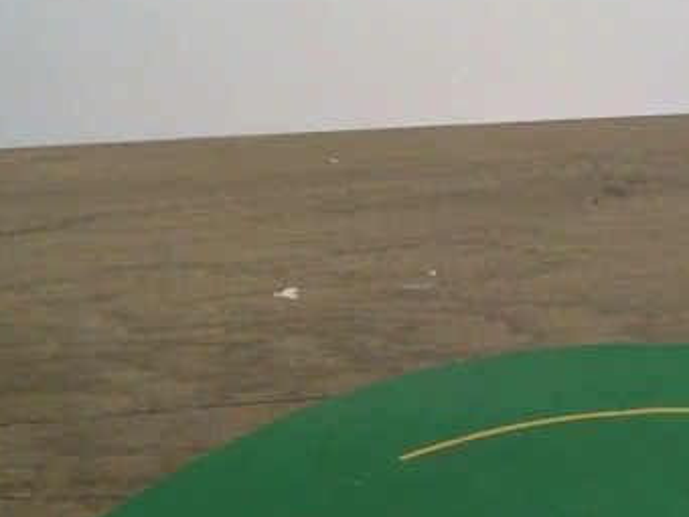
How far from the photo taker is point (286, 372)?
0.30 metres

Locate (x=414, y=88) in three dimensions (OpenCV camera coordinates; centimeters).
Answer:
(4.2, -10.0, 47.1)

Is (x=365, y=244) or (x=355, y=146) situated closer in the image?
(x=365, y=244)

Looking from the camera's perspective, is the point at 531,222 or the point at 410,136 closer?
the point at 531,222

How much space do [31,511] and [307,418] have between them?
0.09 m

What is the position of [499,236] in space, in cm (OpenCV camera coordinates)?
(7.4, -1.0, 37.2)

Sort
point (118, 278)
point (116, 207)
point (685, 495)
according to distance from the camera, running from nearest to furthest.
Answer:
point (685, 495) < point (118, 278) < point (116, 207)

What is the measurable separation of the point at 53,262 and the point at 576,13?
309 mm

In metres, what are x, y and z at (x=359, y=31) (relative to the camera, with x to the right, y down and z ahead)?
(0.009, -0.128, 0.453)

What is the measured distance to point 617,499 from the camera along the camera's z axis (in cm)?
23.6

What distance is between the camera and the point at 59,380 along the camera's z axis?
1.004 ft

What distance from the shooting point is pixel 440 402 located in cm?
27.8

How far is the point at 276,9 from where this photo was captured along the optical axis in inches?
17.55

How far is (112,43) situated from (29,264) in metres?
0.15

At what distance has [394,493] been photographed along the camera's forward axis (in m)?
0.25

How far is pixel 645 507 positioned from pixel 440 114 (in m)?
0.30

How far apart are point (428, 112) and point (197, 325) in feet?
0.72

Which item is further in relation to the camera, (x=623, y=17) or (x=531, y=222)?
(x=623, y=17)

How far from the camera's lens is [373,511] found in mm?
240

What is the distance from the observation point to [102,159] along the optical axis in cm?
46.8

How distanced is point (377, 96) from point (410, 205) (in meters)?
0.10

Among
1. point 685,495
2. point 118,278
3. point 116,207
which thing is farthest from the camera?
point 116,207

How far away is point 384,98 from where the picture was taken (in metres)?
0.47
